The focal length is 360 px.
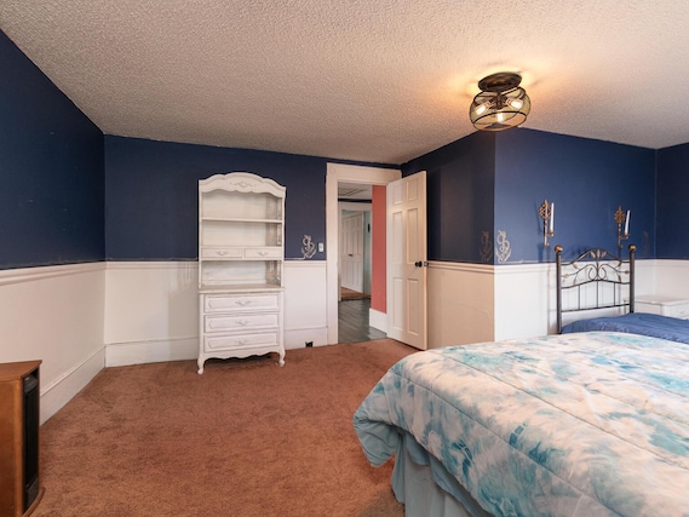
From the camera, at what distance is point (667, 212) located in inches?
153

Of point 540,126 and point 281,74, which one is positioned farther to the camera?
point 540,126

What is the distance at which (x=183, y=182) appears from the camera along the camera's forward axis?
386 centimetres

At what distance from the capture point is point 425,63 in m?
2.18

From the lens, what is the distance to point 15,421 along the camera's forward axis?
5.00 feet

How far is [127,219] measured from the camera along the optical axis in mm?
3707

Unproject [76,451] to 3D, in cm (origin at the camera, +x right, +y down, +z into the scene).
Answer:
(-150, 108, 208)

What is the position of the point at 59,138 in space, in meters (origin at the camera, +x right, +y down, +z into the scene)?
(-2.00, -0.84, 2.61)

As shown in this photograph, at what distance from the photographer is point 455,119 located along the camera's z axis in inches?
122

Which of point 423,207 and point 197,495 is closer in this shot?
point 197,495

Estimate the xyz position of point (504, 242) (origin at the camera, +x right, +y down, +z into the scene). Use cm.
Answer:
(143, -14, 323)

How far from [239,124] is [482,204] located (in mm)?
2320

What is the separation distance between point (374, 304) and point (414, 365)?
4164 millimetres

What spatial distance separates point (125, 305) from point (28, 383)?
2203 mm

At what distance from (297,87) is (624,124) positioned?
9.46ft

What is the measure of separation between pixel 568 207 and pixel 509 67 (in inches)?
73.8

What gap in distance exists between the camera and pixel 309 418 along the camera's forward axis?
245 cm

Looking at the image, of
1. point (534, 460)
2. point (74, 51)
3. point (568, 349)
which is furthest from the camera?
point (74, 51)

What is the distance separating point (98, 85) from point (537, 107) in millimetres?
3212

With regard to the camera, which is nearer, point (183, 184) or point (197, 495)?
point (197, 495)

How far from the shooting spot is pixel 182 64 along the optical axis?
225 centimetres

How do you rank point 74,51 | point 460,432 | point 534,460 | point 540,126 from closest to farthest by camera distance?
point 534,460 → point 460,432 → point 74,51 → point 540,126

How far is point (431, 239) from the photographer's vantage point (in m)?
4.14
